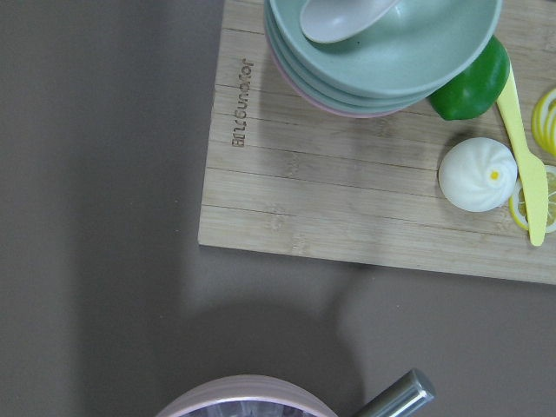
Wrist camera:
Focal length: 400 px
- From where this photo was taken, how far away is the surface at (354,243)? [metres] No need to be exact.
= 0.34
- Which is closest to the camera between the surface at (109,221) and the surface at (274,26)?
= surface at (274,26)
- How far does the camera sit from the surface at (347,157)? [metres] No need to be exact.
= 0.33
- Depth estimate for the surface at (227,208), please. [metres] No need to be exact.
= 0.33
